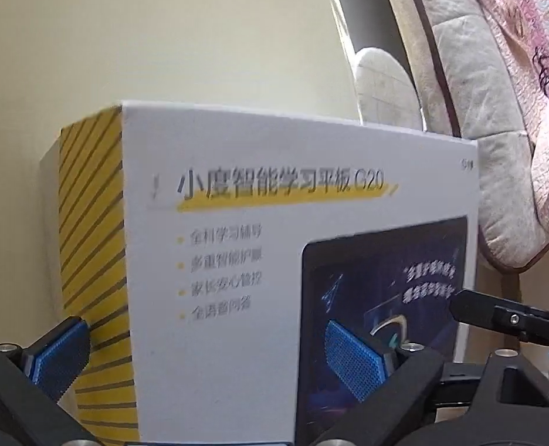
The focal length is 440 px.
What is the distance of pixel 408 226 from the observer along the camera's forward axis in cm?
19.4

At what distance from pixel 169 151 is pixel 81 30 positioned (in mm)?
170

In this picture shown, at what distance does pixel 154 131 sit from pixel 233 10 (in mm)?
240

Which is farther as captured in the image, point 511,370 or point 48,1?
point 48,1

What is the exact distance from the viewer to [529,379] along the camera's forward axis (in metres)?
0.083

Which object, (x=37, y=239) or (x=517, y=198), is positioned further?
(x=517, y=198)

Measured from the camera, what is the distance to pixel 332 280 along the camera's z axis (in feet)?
0.545

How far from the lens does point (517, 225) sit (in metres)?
0.777

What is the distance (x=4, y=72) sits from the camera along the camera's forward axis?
199mm

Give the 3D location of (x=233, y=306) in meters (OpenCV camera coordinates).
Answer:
(-0.013, 0.027, 0.140)

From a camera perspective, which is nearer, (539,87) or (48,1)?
(48,1)

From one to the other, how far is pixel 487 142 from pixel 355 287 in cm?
74.6

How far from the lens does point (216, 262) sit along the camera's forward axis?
13.5 centimetres

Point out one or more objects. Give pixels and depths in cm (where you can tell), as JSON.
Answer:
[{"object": "white tablet box", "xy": [298, 274]}, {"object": "grey cushion", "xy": [474, 93], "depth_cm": 78.3}, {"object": "small round stool", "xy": [383, 87], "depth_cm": 80.7}]

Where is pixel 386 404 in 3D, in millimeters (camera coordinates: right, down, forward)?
(22, 35, 78)

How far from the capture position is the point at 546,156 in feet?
2.571

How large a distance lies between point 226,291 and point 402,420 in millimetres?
78

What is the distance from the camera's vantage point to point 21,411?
0.213ft
